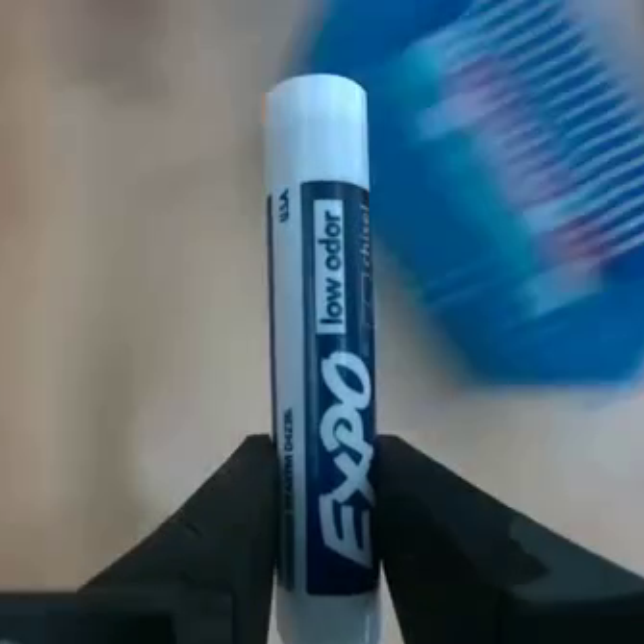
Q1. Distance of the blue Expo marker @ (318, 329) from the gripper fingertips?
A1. 3 centimeters

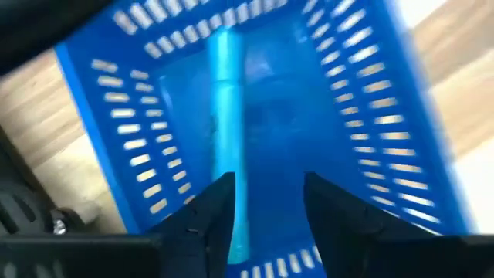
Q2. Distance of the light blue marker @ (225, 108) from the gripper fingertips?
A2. 5 centimeters

